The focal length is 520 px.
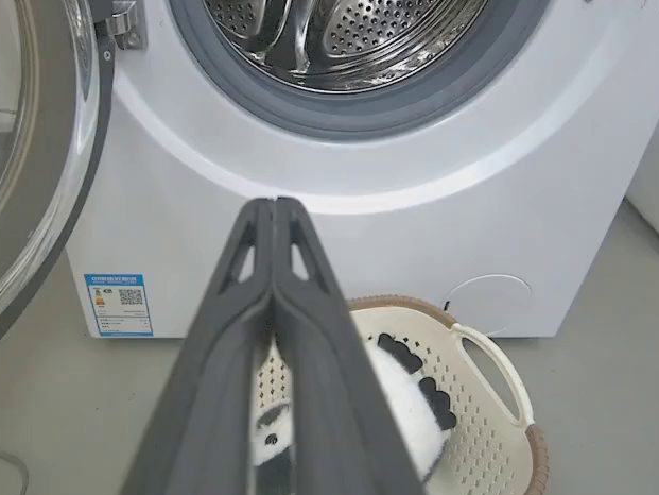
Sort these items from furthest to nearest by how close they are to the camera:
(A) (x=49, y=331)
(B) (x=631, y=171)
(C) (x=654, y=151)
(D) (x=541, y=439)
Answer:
(C) (x=654, y=151) → (A) (x=49, y=331) → (B) (x=631, y=171) → (D) (x=541, y=439)

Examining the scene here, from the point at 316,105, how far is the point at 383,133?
0.073 m

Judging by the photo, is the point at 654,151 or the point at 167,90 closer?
the point at 167,90

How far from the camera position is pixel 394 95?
1.679 ft

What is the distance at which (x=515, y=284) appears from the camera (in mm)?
649

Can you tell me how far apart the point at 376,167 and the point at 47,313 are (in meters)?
0.516

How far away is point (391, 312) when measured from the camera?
57.8 cm

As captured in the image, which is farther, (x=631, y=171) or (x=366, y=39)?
(x=366, y=39)

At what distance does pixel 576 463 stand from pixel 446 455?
0.174 metres

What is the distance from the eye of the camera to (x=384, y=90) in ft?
1.688

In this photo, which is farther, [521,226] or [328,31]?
[328,31]

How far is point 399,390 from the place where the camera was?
0.522m

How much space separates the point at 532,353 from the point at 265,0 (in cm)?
64.2

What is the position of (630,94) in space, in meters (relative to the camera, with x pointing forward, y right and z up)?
(0.491, 0.283, 0.144)

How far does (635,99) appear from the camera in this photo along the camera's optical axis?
1.627ft

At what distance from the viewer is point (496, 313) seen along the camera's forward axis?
2.239 ft

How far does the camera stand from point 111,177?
499 mm

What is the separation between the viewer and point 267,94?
0.482 m

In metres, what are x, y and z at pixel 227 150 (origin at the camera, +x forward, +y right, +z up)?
(0.512, -0.105, 0.098)

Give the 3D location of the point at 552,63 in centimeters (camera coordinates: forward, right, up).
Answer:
(48.6, 21.0, 17.3)

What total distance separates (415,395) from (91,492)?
35.1 centimetres

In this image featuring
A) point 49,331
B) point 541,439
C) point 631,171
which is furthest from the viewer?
point 49,331

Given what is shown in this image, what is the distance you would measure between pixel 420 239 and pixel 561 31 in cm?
25.1
